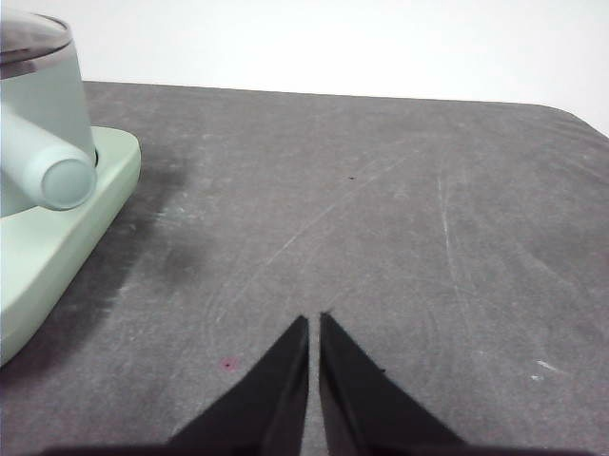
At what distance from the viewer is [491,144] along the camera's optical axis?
1.796 ft

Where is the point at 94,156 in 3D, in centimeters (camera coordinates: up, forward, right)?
(5.3, 32.4, -16.3)

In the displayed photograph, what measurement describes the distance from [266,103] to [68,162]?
0.463 meters

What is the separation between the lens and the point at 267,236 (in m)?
0.354

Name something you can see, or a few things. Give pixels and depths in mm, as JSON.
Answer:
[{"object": "steamer", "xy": [38, 105], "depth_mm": 251}]

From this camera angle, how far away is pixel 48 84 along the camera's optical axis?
0.254 metres

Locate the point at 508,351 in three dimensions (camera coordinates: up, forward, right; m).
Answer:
(-0.078, 0.268, 0.122)

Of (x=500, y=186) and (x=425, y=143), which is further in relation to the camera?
(x=425, y=143)

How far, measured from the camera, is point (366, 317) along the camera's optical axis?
284mm

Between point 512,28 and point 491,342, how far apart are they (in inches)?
20.84

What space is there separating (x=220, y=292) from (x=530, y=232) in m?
0.275

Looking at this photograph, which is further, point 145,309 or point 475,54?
point 475,54

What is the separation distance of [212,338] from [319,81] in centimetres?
50.1

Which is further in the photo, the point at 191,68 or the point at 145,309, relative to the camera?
the point at 191,68

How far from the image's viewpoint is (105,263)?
31.2 cm

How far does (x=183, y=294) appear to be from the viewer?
292 millimetres

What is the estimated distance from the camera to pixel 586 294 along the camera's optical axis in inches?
12.52

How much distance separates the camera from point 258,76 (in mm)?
659
